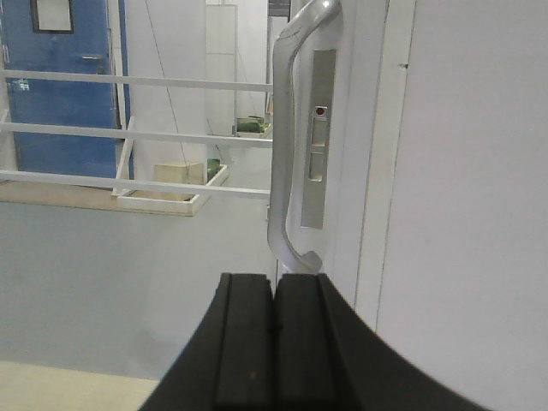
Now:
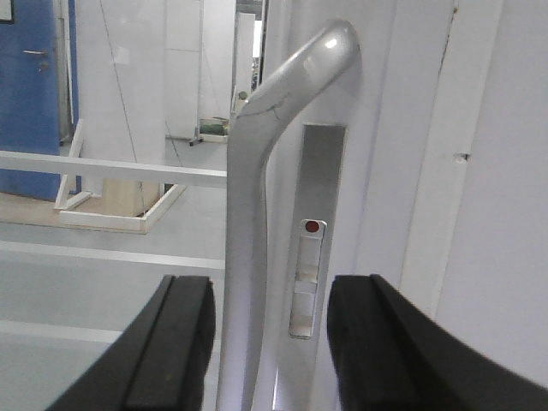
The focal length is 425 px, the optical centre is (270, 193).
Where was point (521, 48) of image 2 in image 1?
[431, 1]
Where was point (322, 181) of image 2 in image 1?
[324, 83]
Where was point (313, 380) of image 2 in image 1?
[323, 205]
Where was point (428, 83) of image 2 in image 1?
[380, 23]
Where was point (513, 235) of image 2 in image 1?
[437, 112]
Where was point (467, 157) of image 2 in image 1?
[406, 66]
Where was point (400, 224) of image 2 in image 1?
[370, 107]
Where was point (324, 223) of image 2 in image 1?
[327, 108]
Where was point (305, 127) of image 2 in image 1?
[314, 51]
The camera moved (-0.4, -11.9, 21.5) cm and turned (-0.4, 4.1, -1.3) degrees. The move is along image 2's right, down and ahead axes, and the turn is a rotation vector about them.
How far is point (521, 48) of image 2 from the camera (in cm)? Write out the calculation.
Same point in image 1: (431, 1)
Lens distortion: small
Without the rotation = (431, 1) rotated by (0.4, -4.1, 1.3) degrees = (402, 5)
Disparity in x = 402 − 521 = -119 px
Pixels from centre = 402 − 270 = 132 px
Depth = (focal length × move right − pixels from centre × move ahead) / disparity = (425 × (-0.4) − 132 × 21.5) / (-119) = (-170 − 2838) / (-119) = -3008 / (-119) = 25.3 cm
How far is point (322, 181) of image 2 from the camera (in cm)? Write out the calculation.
Same point in image 1: (324, 83)
Lens distortion: small
Without the rotation = (324, 83) rotated by (0.4, -4.1, 1.3) degrees = (296, 81)
Disparity in y = 81 − 181 = -100 px
Pixels from centre = 81 − 193 = -112 px
Depth = (focal length × move down − pixels from centre × move ahead) / disparity = (425 × (-11.9) − (-112) × 21.5) / (-100) = (-5057.5 − (-2408)) / (-100) = -2649.5 / (-100) = 26.5 cm
